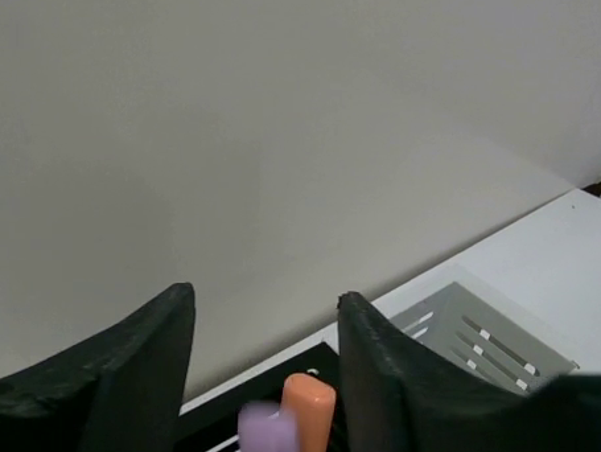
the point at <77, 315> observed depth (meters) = 0.255
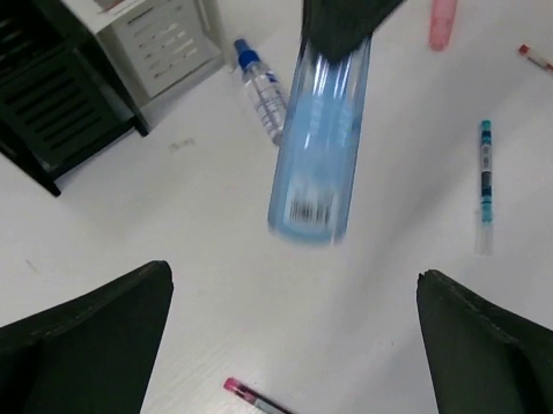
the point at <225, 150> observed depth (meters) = 0.456
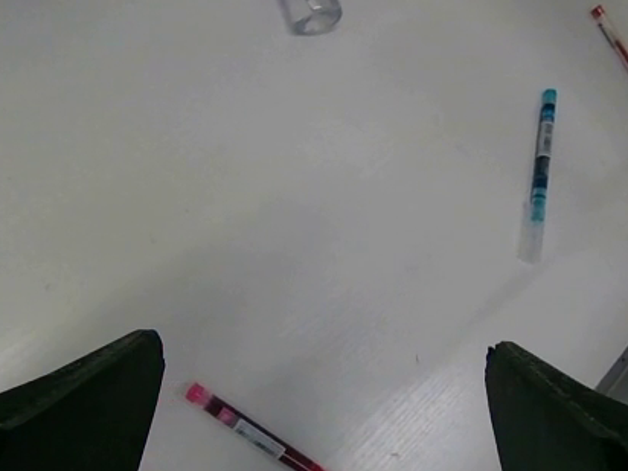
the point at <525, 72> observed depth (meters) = 0.460
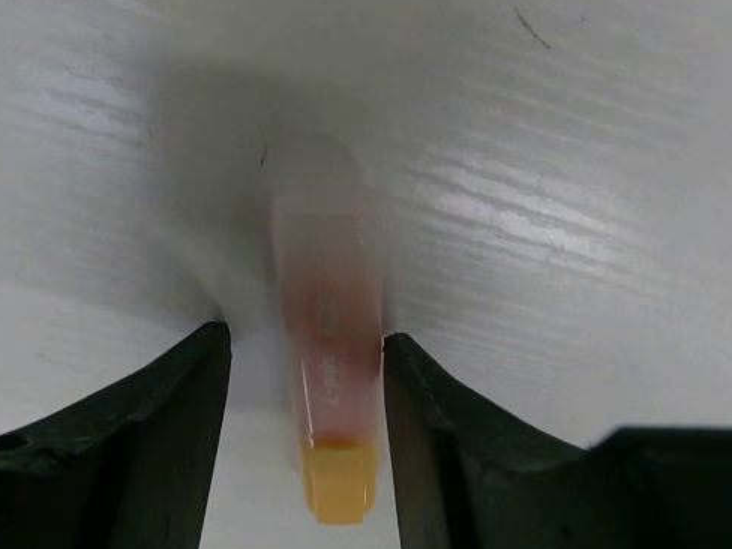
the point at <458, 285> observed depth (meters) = 0.149
